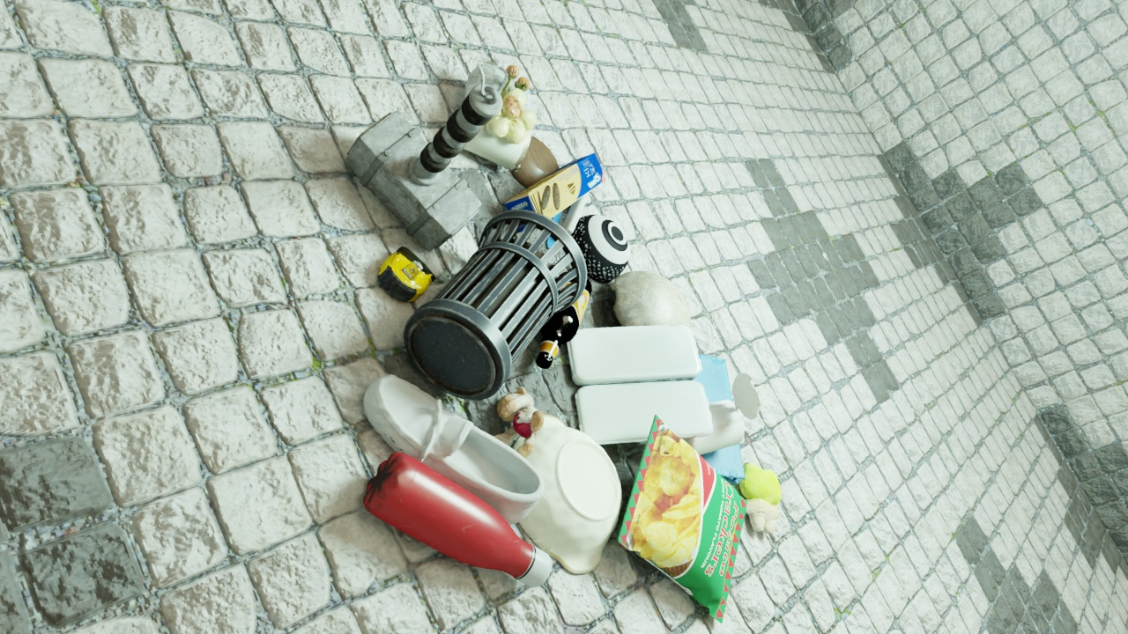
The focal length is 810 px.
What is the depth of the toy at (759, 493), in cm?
135.1
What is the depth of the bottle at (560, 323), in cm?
119.8
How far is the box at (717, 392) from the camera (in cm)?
135.7
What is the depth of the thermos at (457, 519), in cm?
91.6
